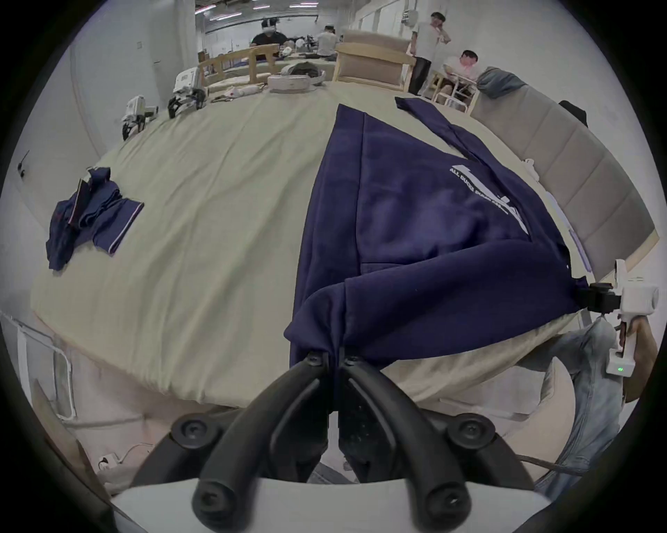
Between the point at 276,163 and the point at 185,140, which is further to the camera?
the point at 185,140

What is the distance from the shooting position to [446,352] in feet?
0.412

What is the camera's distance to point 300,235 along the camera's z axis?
0.650 ft

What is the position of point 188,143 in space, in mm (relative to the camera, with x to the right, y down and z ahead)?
(-314, -268, 295)

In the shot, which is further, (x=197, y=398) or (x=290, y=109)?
(x=290, y=109)

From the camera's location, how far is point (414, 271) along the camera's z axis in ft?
0.420

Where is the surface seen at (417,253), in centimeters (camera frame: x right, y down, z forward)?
(8.2, -1.3, 18.3)

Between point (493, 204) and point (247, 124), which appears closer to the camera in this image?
point (493, 204)

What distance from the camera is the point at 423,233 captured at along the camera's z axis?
19.7cm

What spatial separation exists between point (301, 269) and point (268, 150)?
226 mm

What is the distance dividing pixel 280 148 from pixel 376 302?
29.0cm

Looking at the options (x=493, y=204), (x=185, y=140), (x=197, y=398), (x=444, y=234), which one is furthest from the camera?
(x=185, y=140)

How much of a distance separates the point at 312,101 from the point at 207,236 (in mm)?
501

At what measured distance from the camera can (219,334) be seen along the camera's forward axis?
145mm

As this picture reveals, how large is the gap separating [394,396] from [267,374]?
0.110 meters

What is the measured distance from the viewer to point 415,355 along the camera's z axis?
123 millimetres

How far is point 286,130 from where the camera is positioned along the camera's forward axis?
1.025ft

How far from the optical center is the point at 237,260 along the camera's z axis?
17.8cm

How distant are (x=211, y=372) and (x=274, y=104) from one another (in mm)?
604

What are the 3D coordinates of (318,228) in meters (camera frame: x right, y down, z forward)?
(-0.015, -0.037, 0.188)

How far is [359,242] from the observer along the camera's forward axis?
18.8 centimetres

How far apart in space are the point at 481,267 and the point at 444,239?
0.070m

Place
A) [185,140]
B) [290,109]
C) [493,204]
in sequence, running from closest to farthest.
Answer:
[493,204] < [185,140] < [290,109]
